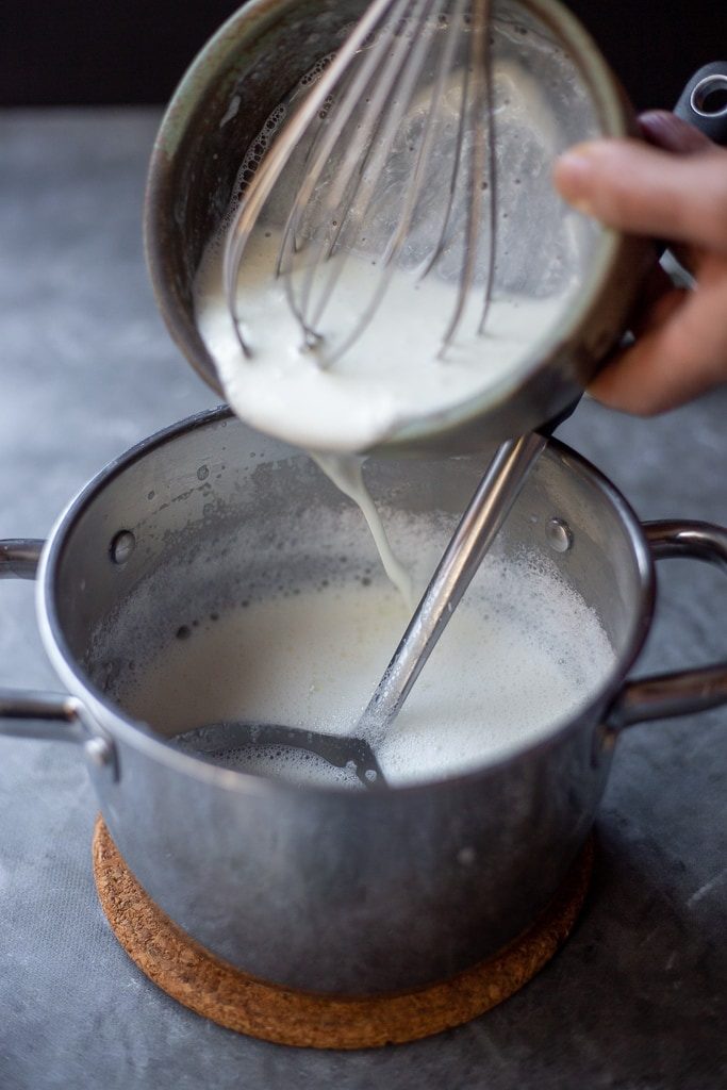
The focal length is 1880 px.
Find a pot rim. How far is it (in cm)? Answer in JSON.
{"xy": [259, 783], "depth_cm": 53.9}
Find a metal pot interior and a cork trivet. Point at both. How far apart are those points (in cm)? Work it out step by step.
Metal pot interior: pixel (285, 541), depth ≈ 75.8 cm
Cork trivet: pixel (307, 1008), depth ≈ 62.3 cm
Gap in the image plane ≈ 15.6 cm
Depth gap = 75.8 − 62.3 = 13.5 cm
Straight-line distance = √(gap in the image plane² + depth gap²) = √(15.6² + 13.5²) = 20.6 cm
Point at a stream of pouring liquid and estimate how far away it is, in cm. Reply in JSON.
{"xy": [365, 502], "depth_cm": 66.8}
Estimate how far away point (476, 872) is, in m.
0.573
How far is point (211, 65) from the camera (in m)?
0.600
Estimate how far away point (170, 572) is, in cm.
72.4
